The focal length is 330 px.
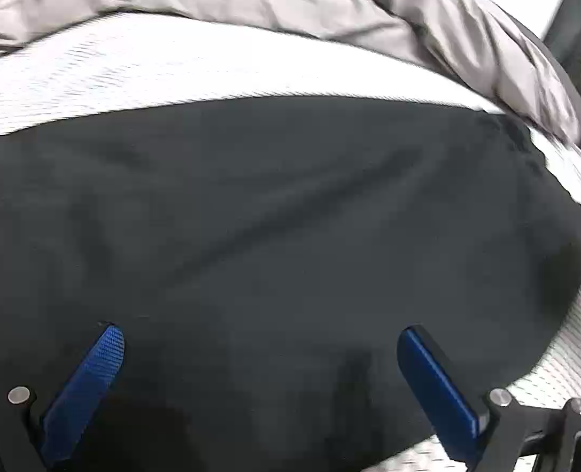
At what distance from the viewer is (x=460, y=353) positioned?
0.569ft

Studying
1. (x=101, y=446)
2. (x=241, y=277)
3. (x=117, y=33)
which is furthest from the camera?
(x=117, y=33)

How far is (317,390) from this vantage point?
14.5 centimetres

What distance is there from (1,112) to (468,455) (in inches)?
16.31

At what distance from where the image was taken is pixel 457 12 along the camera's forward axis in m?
0.481

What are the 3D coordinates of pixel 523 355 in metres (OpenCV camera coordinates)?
(0.171, 0.085, 0.181)

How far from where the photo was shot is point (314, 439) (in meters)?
0.130

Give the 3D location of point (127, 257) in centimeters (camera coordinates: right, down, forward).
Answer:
(-8.6, 1.2, 15.8)

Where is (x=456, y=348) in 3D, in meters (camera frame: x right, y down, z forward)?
(0.104, 0.069, 0.175)

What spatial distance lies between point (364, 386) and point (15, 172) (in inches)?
10.24

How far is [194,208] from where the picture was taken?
0.621 feet

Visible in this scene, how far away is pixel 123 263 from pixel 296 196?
0.117 metres

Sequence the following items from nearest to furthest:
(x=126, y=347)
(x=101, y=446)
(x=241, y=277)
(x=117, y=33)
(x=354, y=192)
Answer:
1. (x=101, y=446)
2. (x=126, y=347)
3. (x=241, y=277)
4. (x=354, y=192)
5. (x=117, y=33)

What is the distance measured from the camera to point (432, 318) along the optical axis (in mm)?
184

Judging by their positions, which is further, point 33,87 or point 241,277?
point 33,87

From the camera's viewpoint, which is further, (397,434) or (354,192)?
(354,192)

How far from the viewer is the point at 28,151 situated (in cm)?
17.9

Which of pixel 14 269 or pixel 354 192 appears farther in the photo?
pixel 354 192

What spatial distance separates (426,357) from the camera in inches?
3.69

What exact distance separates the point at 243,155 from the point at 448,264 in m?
0.165

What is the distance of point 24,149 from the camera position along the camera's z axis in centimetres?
17.9

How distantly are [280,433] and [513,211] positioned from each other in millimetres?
302

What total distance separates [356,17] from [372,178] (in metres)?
0.437
